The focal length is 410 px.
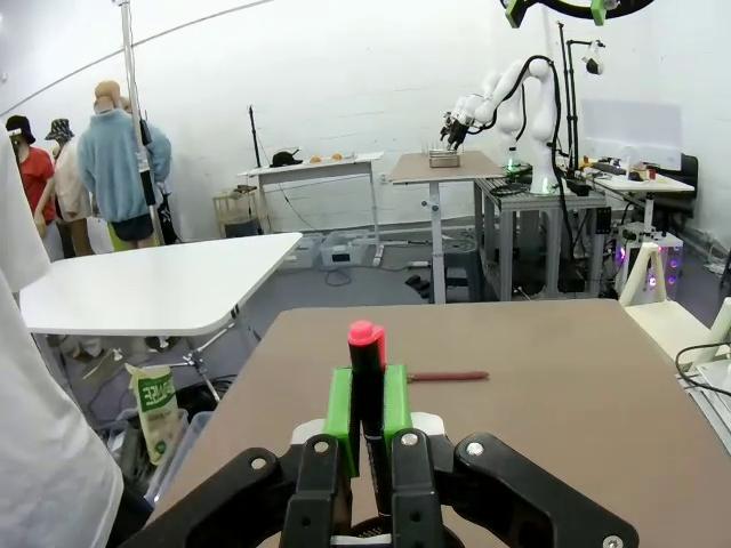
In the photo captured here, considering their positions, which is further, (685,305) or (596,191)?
(685,305)

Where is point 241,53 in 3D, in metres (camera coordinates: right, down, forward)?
(-1.249, -2.298, 3.551)

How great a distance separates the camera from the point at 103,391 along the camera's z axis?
6.852 ft

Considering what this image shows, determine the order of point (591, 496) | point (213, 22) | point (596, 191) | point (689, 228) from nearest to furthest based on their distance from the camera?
1. point (591, 496)
2. point (596, 191)
3. point (689, 228)
4. point (213, 22)

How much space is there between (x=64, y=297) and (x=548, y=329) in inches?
46.52

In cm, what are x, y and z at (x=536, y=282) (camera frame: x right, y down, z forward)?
(101.1, -1.1, 234.7)

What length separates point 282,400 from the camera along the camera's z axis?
501 millimetres

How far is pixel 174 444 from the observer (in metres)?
1.505

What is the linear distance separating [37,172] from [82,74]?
113.01 inches

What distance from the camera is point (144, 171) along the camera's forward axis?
61.03 inches

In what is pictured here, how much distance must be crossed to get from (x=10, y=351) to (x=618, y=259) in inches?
109.68

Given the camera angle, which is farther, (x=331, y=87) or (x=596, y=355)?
(x=331, y=87)

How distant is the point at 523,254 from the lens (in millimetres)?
2621

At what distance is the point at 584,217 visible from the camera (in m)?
2.209

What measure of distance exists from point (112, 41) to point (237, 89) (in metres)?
1.873

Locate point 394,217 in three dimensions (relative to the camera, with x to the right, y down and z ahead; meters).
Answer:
(0.277, -0.678, 4.167)

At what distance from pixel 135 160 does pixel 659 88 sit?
4680mm

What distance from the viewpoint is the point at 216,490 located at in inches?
3.56

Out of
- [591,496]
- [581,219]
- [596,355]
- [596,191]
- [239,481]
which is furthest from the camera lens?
[581,219]

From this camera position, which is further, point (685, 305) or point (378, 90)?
point (378, 90)

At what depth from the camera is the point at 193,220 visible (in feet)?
14.160

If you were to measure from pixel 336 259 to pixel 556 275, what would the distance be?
1.952m

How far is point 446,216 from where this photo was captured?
4.243 m
